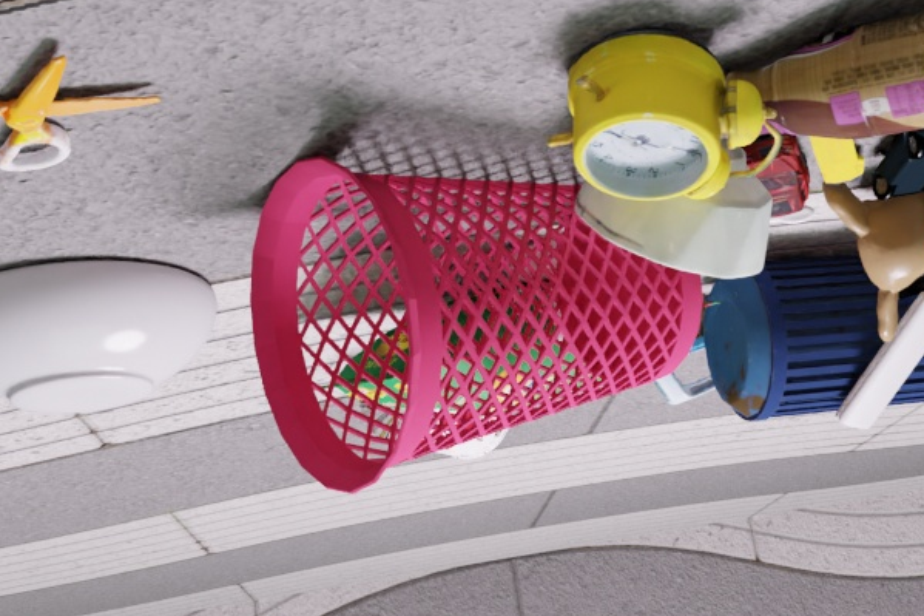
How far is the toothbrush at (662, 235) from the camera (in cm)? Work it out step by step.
Edges: (575, 220), (772, 212)
Physical size across the view ≈ 13.9 cm
Size in the image = √((772 − 575)² + (220 − 212)²) = 197 px
Focal length ≈ 1420 px
Distance from the camera = focal length × physical size ÷ size in the image = 1420 × 13.9 ÷ 197 = 100.2 cm
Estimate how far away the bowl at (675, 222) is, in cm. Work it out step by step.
Edges: (575, 210), (772, 210)
Physical size across the view ≈ 11.3 cm
Size in the image = 772 − 575 = 197 px
Distance from the camera = focal length × physical size ÷ size in the image = 1420 × 11.3 ÷ 197 = 81.5 cm
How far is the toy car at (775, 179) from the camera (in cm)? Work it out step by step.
Edges: (762, 135), (800, 211)
Physical size across the view ≈ 5.4 cm
Size in the image = √((800 − 762)² + (211 − 135)²) = 85 px
Distance from the camera = focal length × physical size ÷ size in the image = 1420 × 5.4 ÷ 85 = 90.2 cm
